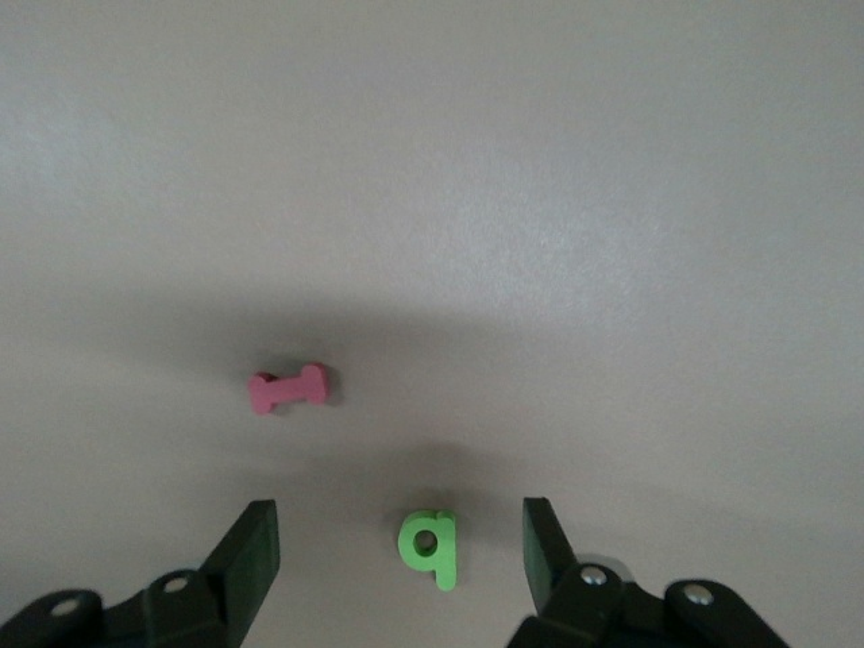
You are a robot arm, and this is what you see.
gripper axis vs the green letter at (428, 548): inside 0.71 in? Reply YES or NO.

NO

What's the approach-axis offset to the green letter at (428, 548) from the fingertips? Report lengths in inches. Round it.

About 2 in, forward only.

